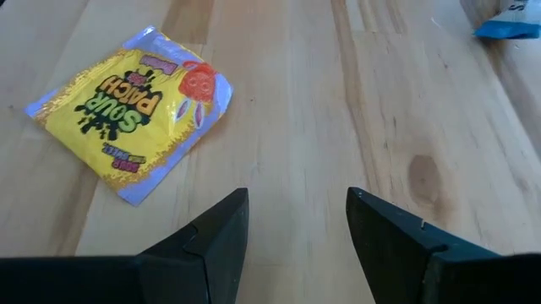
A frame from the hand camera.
<question>Out of the yellow packet seen at (136, 111) and pixel (210, 214), which is closer in?
(A) the yellow packet seen at (136, 111)
(B) pixel (210, 214)</question>
<answer>(B) pixel (210, 214)</answer>
<question>What depth does the camera see pixel (458, 42) at?
(A) 18.3 cm
(B) 9.2 cm</question>
<answer>(A) 18.3 cm</answer>
<question>Does pixel (333, 100) sit beyond the 7 cm mark from the camera?
(A) No
(B) Yes</question>
<answer>(B) Yes</answer>
<question>Ranking pixel (223, 107) and pixel (419, 241) by distance from the camera, which comes out farther?
(A) pixel (419, 241)
(B) pixel (223, 107)</question>
<answer>(B) pixel (223, 107)</answer>
<question>How distant is the yellow packet seen at (136, 111) from pixel (333, 100)?
(A) 5.2 cm
(B) 10.1 cm</question>
<answer>(B) 10.1 cm</answer>
